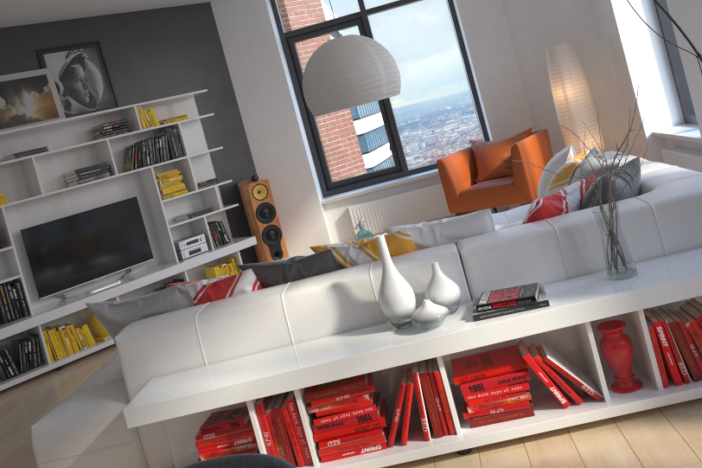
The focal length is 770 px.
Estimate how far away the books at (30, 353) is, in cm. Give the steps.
Opposite edges: (28, 338), (32, 368)
Physical size ≈ 25.0 cm
Size in the image = √((32 − 28)² + (368 − 338)²) = 30 px
Distance from the camera = focal length × physical size ÷ size in the image = 770 × 25.0 ÷ 30 = 641.7 cm
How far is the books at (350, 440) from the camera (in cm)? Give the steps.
Opposite edges: (318, 446), (382, 431)
Physical size ≈ 27.6 cm
Size in the image = √((382 − 318)² + (446 − 431)²) = 66 px
Distance from the camera = focal length × physical size ÷ size in the image = 770 × 27.6 ÷ 66 = 322.0 cm
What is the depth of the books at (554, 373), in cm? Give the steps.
Opposite edges: (529, 346), (580, 404)
Physical size ≈ 31.1 cm
Size in the image = √((580 − 529)² + (404 − 346)²) = 77 px
Distance from the camera = focal length × physical size ÷ size in the image = 770 × 31.1 ÷ 77 = 311.0 cm
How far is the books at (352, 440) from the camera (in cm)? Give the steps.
Opposite edges: (318, 451), (384, 435)
Physical size ≈ 28.5 cm
Size in the image = √((384 − 318)² + (451 − 435)²) = 68 px
Distance from the camera = focal length × physical size ÷ size in the image = 770 × 28.5 ÷ 68 = 322.7 cm
